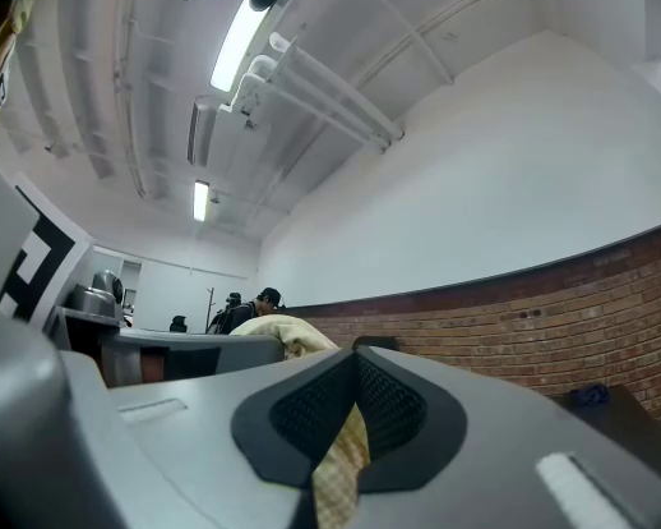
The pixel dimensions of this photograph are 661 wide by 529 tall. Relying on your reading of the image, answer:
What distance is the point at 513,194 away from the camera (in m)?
0.72

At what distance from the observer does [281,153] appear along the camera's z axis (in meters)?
2.28

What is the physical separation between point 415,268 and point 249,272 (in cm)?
389.4

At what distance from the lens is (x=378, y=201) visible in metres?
1.61

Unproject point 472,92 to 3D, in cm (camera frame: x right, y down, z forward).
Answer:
(105.1, -133.2, 90.9)

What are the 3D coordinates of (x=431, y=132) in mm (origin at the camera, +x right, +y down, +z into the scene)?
(790, -1069, 1214)

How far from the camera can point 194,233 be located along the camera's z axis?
12.639 ft

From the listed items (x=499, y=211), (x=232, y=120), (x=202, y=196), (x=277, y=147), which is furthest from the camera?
(x=202, y=196)

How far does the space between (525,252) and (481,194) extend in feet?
1.39

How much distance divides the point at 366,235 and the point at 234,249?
3.58 meters

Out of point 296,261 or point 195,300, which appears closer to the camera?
point 296,261

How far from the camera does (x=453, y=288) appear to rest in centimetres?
106.6

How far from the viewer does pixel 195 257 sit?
3.80 m

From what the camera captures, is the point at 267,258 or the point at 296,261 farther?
the point at 267,258

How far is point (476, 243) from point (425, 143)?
0.94 metres

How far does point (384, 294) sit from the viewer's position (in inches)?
55.04

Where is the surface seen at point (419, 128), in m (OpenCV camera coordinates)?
(0.737, -1.181, 1.325)

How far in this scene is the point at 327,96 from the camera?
3.931 ft

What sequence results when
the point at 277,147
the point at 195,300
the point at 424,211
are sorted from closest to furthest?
the point at 424,211 → the point at 277,147 → the point at 195,300

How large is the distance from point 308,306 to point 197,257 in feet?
9.99

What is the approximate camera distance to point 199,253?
3.85 metres

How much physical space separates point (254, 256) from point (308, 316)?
2536mm

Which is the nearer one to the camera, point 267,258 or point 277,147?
point 277,147
